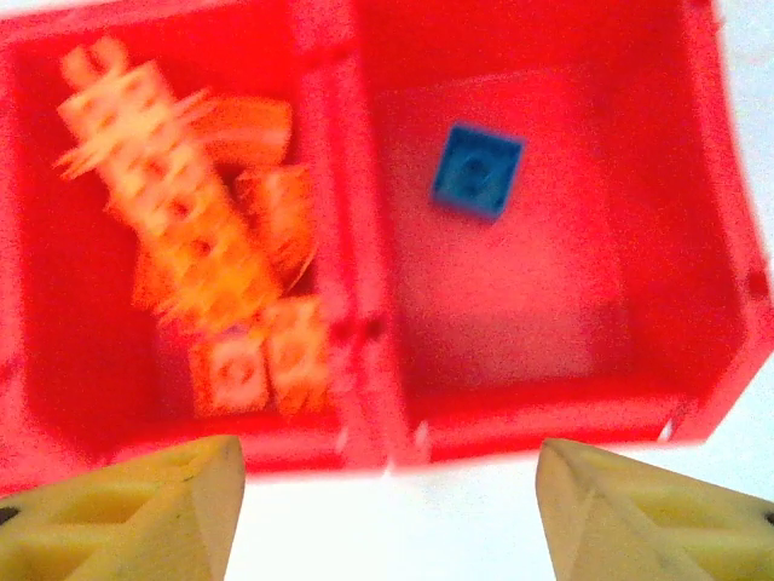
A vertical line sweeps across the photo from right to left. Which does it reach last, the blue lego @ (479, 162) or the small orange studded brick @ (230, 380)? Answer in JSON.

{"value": "the small orange studded brick"}

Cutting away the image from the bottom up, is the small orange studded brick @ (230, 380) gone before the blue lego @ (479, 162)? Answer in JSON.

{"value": "yes"}

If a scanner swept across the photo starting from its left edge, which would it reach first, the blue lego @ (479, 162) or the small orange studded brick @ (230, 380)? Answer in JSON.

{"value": "the small orange studded brick"}

